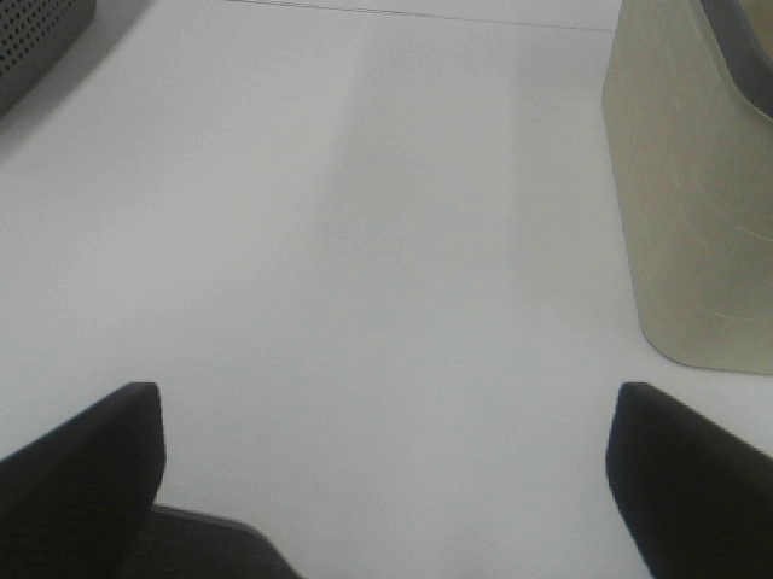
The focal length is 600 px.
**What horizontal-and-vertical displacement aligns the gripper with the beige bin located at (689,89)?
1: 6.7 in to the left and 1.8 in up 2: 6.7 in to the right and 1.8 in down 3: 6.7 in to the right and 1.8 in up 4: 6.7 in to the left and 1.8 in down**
3

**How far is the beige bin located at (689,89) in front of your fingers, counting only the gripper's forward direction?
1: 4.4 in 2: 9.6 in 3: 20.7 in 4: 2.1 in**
2

